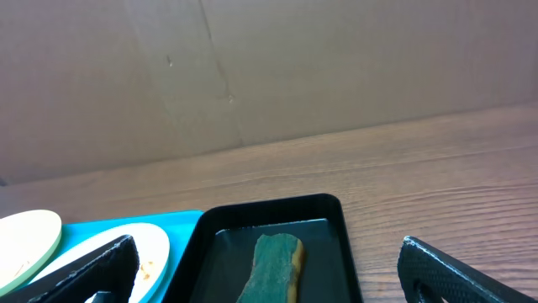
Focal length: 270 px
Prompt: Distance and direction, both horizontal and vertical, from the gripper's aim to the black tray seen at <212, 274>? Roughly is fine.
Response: 7 cm left; 20 cm down

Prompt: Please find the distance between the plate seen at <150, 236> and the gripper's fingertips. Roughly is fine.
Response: approximately 35 cm

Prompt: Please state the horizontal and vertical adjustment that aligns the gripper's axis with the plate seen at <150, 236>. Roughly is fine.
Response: 17 cm left; 20 cm down

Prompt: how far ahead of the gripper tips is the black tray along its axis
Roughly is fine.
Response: approximately 16 cm

